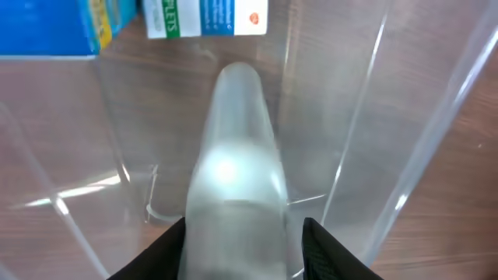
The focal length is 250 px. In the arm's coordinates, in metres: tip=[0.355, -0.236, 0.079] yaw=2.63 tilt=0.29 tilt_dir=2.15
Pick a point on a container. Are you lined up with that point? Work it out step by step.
Container: at (367, 65)
Where the gripper would land: (213, 118)
Gap right in the image: about 0.109 m
Gap up in the image: about 0.028 m
Image right, in the arm's axes = (cos(yaw), sin(yaw)) = (cos(2.63), sin(2.63)) = (-0.872, 0.490)
Image up, in the arm's axes = (-sin(yaw), cos(yaw)) = (-0.490, -0.872)
Move = gap right * image right + gap up * image up = 0.109 * (-0.872, 0.490) + 0.028 * (-0.490, -0.872) = (-0.109, 0.029) m
Target = tip + move = (0.355, -0.236) + (-0.109, 0.029) = (0.246, -0.207) m
Distance to move = sqrt((-0.109)^2 + 0.029^2) = 0.113 m
Lined up (within 0.02 m)? 0.113 >= 0.02, so no
